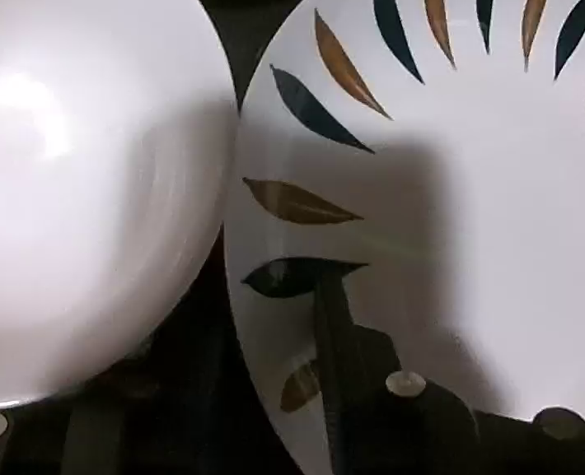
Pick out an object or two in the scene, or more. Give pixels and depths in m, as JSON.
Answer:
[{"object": "leaf-patterned plate", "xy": [489, 191], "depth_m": 0.160}]

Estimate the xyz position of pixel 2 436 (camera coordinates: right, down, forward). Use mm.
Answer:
(-45, 34, 68)

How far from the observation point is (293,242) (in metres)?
0.129

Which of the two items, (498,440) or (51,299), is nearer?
(498,440)

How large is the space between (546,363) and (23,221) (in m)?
0.165

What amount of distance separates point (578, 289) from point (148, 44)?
0.161m

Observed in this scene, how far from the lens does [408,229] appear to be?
149mm

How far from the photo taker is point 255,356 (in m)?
0.108

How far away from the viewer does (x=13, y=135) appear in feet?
0.366

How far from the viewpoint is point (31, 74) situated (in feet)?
0.354

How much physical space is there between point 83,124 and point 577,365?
0.174 meters

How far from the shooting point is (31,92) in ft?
0.361

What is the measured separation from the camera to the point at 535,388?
151 millimetres

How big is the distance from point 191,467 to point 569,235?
0.154 m

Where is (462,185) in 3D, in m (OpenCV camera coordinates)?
(0.055, -0.016, 0.157)

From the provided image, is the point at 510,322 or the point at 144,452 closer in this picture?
the point at 144,452

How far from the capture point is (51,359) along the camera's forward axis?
0.279ft
